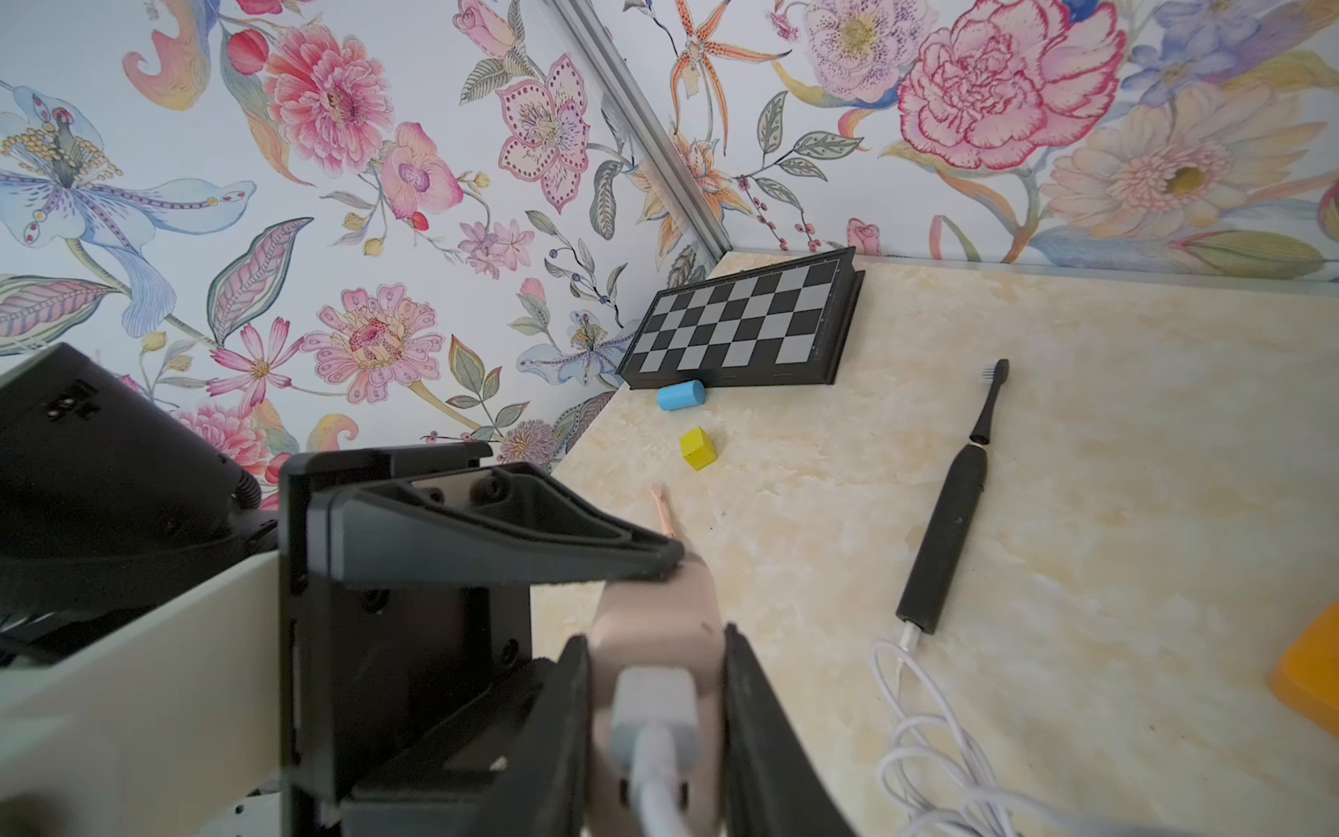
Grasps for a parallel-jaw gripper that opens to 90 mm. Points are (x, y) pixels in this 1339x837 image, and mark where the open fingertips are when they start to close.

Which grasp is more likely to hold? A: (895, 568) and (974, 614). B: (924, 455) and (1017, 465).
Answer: A

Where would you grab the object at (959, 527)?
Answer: [[916, 529], [983, 552]]

